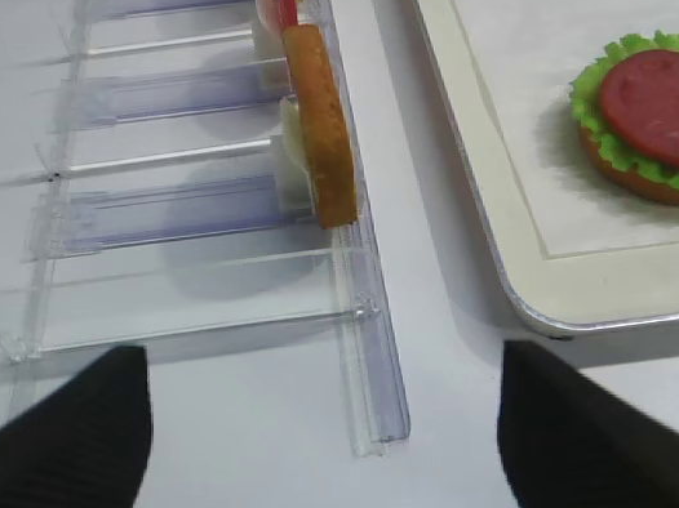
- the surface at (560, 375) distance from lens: 0.10 m
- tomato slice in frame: true
